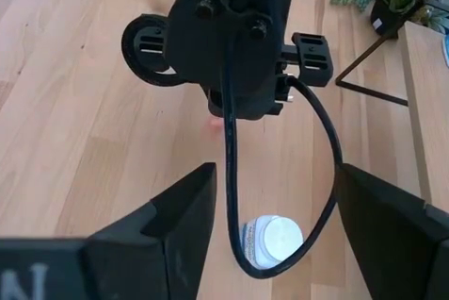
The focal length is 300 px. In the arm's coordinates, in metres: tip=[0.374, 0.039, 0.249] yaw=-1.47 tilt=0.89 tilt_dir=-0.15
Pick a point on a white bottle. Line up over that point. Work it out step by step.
White bottle: pixel (273, 240)
Where the gripper would land: (186, 251)
Offset right in the image ≈ 0.068 m
Offset up in the image ≈ 0.003 m
Image right, in the arm's axes = (cos(yaw), sin(yaw)) = (cos(-1.47), sin(-1.47)) = (0.101, -0.995)
Image up, in the arm's axes = (-sin(yaw), cos(yaw)) = (0.995, 0.101)
Move = offset right * image right + offset up * image up = 0.068 * (0.101, -0.995) + 0.003 * (0.995, 0.101) = (0.010, -0.067) m
New position = tip + move = (0.374, 0.039) + (0.010, -0.067) = (0.384, -0.028) m
Length of the move = sqrt(0.010^2 + (-0.067)^2) = 0.068 m
Lined up already (within 0.02 m)? 0.068 >= 0.02, so no
